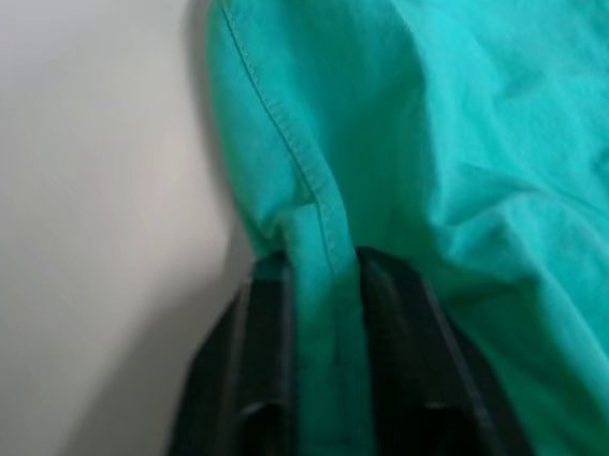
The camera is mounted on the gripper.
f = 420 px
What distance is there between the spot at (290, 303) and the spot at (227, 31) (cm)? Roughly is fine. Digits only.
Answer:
8
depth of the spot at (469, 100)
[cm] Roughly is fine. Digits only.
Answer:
12
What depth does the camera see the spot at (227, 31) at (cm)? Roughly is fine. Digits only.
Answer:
11
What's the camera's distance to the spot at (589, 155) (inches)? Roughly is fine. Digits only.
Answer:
5
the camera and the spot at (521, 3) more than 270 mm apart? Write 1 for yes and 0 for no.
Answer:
0
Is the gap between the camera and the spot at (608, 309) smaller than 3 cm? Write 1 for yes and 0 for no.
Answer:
0
